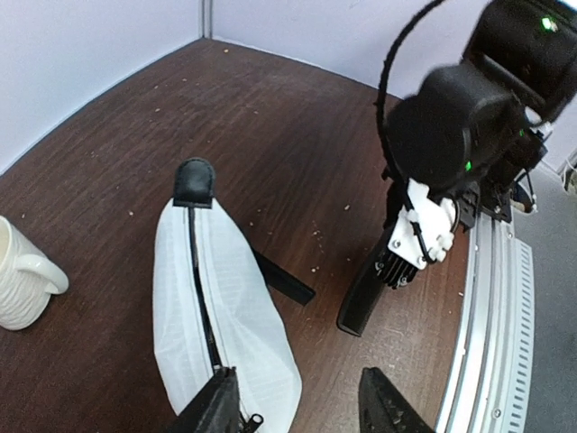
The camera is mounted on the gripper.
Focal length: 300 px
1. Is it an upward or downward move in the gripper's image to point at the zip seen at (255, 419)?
Should be down.
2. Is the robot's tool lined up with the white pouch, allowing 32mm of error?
nope
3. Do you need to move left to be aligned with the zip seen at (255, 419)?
yep
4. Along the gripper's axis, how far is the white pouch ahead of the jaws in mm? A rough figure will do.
About 95mm, forward only.
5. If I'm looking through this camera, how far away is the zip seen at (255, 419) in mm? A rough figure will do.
The camera is 160mm from the zip seen at (255, 419).
